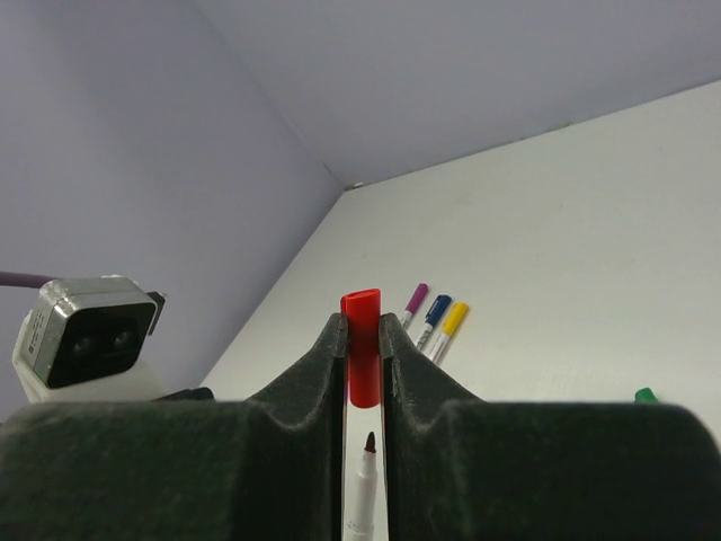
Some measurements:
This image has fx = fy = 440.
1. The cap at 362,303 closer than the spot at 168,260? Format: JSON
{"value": true}
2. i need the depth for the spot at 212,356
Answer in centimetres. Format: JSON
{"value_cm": 81.0}
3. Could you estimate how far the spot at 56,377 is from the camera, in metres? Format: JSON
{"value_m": 0.178}
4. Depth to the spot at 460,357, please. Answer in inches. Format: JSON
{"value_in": 16.9}
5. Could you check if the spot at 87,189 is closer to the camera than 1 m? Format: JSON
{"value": true}
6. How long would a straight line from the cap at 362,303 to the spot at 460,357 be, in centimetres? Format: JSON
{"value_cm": 30.9}
